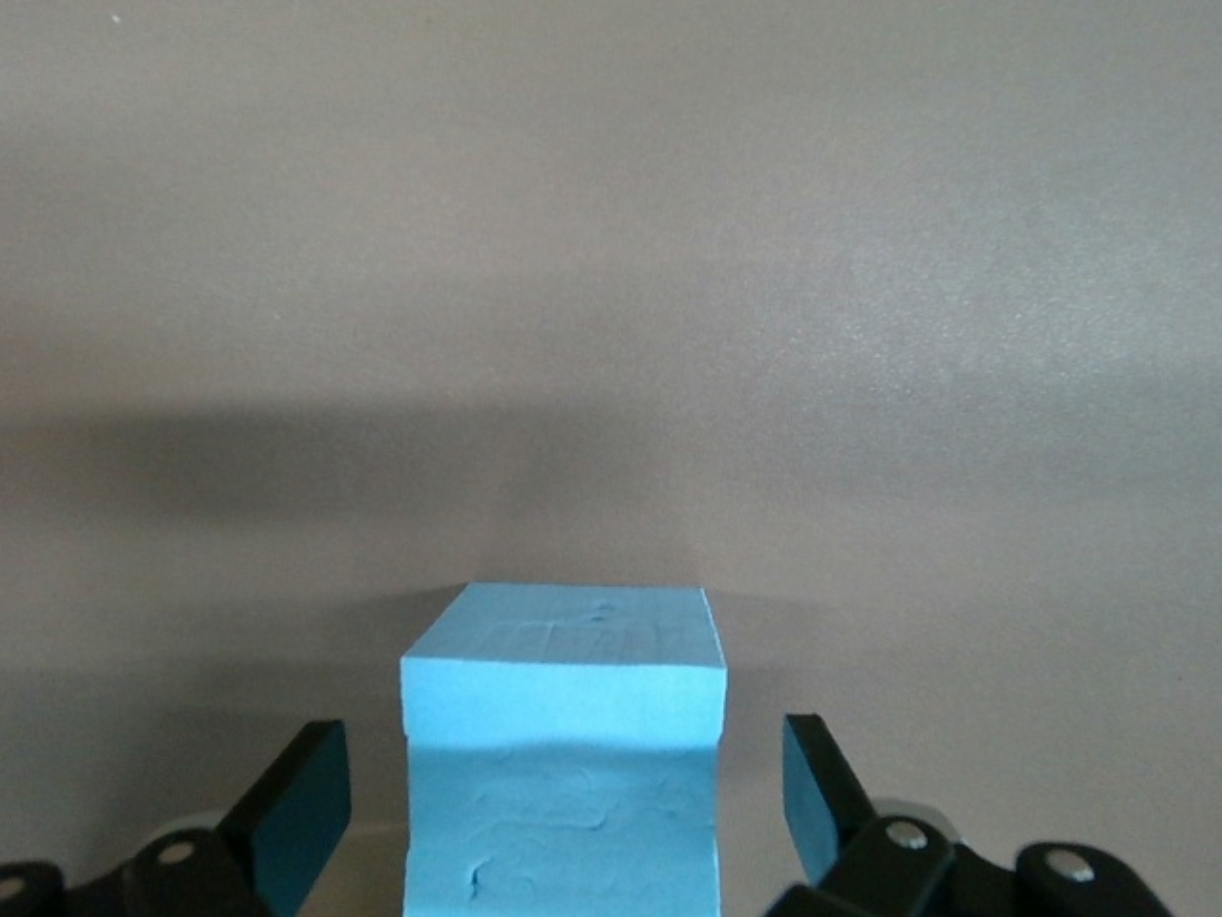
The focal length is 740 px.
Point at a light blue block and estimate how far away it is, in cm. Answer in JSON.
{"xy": [566, 705], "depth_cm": 13.7}
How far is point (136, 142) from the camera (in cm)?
18.7
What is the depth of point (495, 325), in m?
0.187
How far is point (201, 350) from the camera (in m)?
0.191
